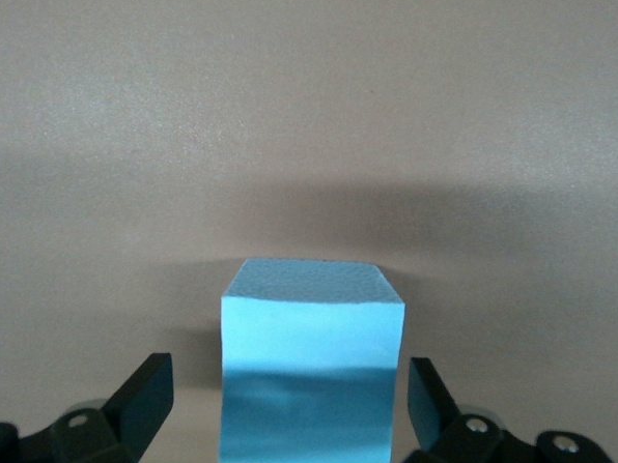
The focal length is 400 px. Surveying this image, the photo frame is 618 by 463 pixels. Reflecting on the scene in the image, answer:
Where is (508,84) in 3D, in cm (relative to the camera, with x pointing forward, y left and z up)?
(17.3, -8.7, 6.4)

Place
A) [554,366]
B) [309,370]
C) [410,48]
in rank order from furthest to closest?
[554,366] > [410,48] > [309,370]

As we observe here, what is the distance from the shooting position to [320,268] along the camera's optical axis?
16.7cm

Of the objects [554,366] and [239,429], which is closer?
[239,429]

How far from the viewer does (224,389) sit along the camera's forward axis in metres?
0.126

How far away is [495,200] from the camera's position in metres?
0.180

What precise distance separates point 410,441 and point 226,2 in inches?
8.55

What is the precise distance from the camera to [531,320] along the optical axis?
18.8 centimetres

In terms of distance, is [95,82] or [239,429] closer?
[239,429]

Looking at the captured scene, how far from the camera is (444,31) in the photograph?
169 millimetres

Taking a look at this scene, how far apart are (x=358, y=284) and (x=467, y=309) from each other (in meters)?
0.071

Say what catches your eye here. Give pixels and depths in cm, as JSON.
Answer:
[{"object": "block", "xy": [310, 360], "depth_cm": 12.5}]

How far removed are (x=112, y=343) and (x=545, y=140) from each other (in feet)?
0.713

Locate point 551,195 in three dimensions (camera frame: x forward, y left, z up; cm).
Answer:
(18.0, -11.0, 1.7)

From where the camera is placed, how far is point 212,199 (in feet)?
0.584

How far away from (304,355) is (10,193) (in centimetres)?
14.9

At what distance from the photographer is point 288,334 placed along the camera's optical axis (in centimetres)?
12.3

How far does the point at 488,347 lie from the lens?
18.9cm
